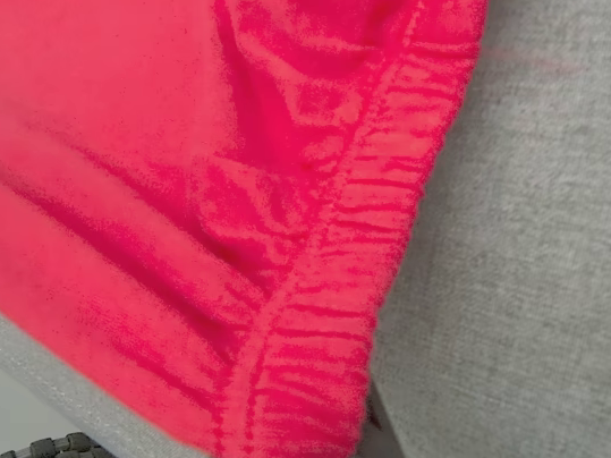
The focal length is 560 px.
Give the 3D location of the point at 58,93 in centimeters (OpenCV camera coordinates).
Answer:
(-7.0, -3.8, 15.8)

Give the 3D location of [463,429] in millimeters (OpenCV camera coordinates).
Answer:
(27, 34, 94)

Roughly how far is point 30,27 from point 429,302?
0.506 feet

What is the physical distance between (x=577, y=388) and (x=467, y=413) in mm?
18

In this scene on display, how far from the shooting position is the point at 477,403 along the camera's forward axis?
94 millimetres

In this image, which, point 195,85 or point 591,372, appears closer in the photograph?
point 591,372

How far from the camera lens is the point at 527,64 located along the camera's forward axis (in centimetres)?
10.3

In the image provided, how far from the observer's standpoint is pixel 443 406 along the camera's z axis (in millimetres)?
97

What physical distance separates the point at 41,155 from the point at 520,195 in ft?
0.390

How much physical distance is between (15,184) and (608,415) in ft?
0.472

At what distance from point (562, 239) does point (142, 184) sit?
89 millimetres

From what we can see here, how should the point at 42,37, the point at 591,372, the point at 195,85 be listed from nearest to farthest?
the point at 591,372, the point at 195,85, the point at 42,37

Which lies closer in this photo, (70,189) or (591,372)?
(591,372)

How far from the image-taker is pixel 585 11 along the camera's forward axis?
100mm

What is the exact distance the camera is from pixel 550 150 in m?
0.097

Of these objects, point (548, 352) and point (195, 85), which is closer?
point (548, 352)

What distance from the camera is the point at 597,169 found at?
3.65 inches

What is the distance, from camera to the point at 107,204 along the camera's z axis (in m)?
0.131

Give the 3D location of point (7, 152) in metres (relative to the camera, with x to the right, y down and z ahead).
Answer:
(-0.082, -0.021, 0.152)

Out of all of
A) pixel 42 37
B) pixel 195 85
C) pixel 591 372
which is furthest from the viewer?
pixel 42 37

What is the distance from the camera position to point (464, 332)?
9.8 centimetres

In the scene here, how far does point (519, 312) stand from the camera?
0.308ft
